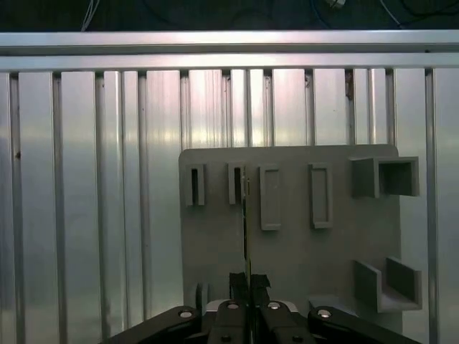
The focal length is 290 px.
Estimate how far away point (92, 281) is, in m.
0.265
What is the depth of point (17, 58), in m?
0.262
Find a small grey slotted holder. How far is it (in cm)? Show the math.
Pixel: (324, 202)
Edge pixels: (182, 242), (400, 237)
Size in the image = √((400 − 182)² + (242 − 237)²) = 218 px
Physical size ≈ 20.5 cm
Depth = focal length × physical size / size in the image = 290 × 20.5 / 218 = 27.3 cm
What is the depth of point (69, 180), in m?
0.265
